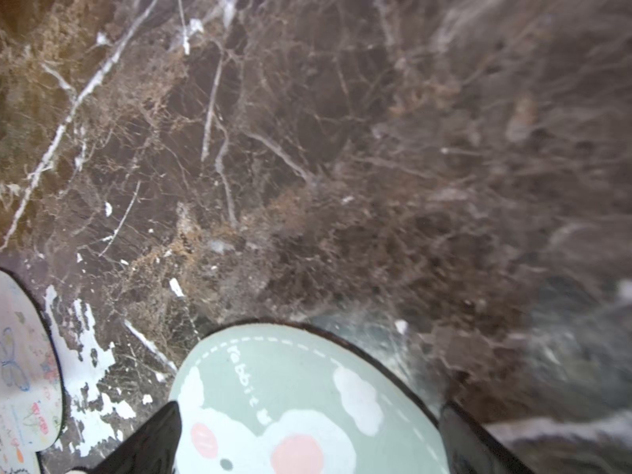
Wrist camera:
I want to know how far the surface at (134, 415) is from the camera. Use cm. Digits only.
18.3

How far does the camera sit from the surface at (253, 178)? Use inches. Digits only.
4.7

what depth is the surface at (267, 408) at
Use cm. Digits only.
13.3

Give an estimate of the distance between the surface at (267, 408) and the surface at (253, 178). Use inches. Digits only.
4.2

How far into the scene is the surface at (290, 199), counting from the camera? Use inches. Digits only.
4.5

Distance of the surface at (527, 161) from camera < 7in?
yes

